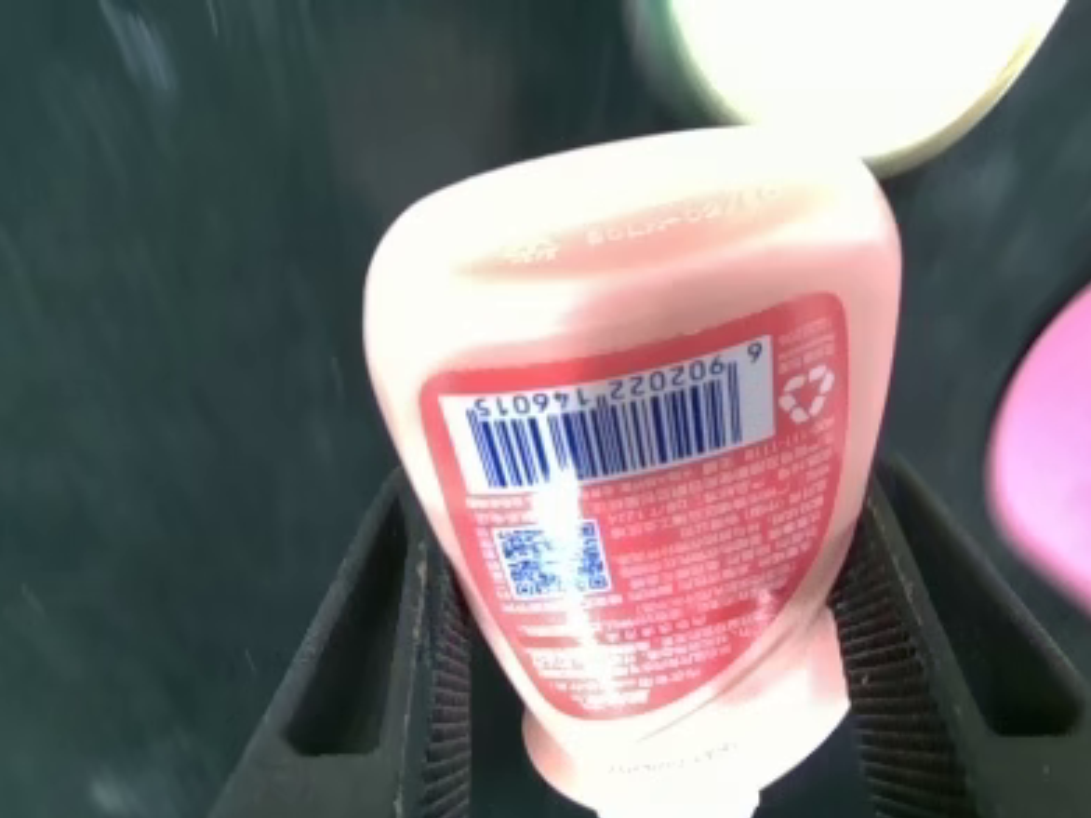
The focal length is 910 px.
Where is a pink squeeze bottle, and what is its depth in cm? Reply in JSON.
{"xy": [634, 291], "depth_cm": 7.5}
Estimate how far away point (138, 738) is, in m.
0.201
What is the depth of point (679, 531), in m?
0.089
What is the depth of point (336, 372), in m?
0.177
